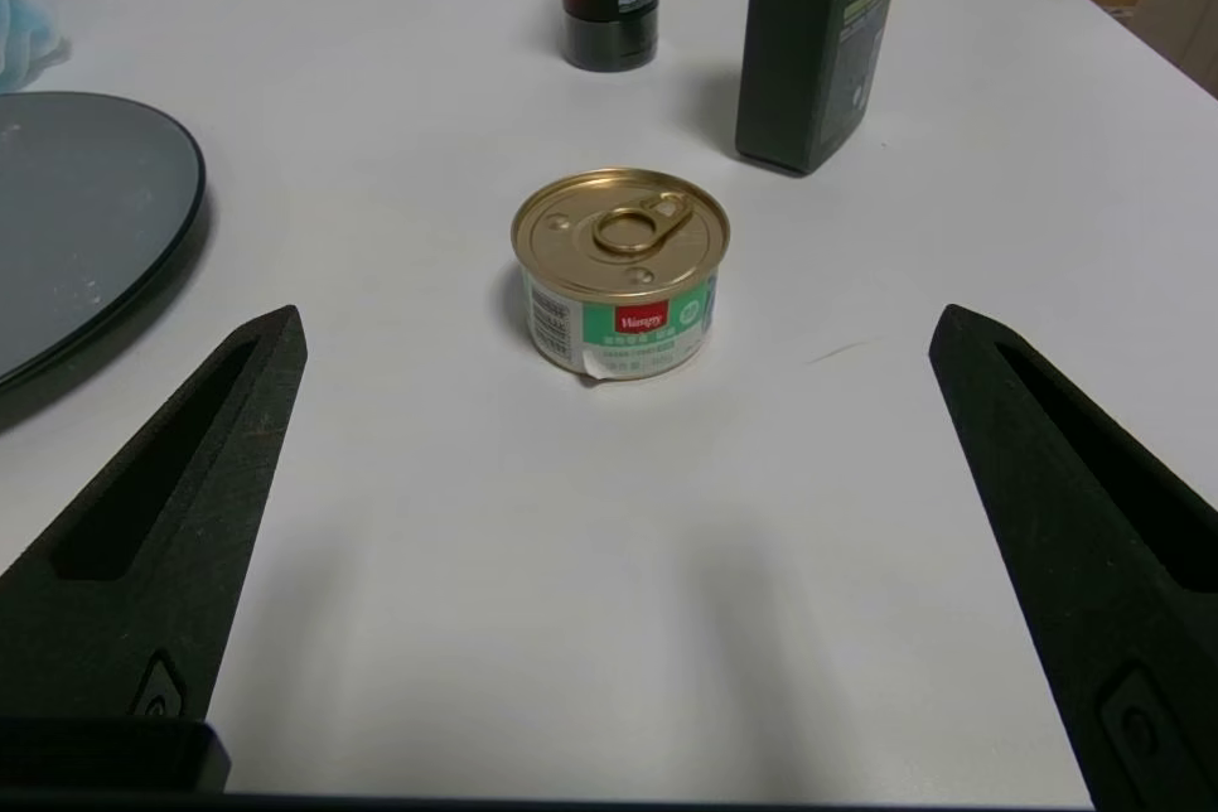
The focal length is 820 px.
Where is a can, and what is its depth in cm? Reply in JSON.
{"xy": [620, 272], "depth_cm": 26.3}
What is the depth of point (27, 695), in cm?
7.2
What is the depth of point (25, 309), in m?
0.317
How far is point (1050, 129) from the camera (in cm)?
38.7
